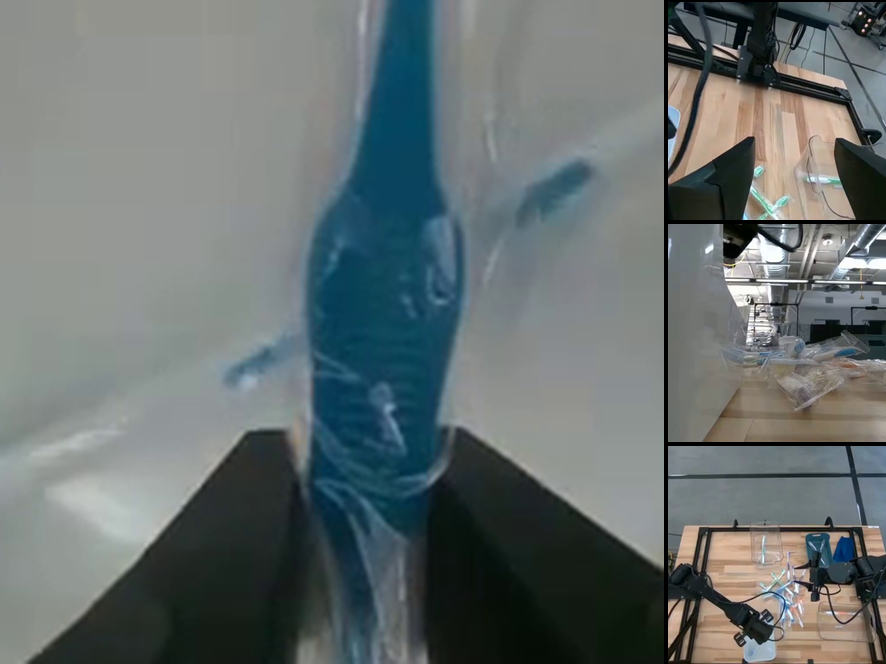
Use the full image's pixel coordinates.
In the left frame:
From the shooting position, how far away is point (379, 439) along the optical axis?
0.100 m

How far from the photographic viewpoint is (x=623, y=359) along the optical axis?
0.178m

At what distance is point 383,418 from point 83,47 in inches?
3.83

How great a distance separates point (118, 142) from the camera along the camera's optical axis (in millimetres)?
173

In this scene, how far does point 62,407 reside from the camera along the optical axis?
0.586 feet

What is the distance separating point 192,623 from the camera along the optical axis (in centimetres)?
6.7

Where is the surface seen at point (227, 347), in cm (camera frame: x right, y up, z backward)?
(-1.6, -0.2, -17.8)

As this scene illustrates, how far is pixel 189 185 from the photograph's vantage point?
0.572 feet

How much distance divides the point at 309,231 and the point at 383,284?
76mm

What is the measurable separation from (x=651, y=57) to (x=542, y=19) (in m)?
0.018

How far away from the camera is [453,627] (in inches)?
3.48

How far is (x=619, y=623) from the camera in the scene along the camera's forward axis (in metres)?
0.070

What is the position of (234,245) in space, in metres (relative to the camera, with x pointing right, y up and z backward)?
(-0.015, 0.013, -0.176)

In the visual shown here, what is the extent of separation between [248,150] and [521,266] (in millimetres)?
45

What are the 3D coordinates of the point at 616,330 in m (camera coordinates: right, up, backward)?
(0.043, 0.000, -0.178)

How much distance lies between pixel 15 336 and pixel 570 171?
89 mm

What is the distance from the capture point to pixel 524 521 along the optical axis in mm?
85

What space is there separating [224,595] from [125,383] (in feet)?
0.362
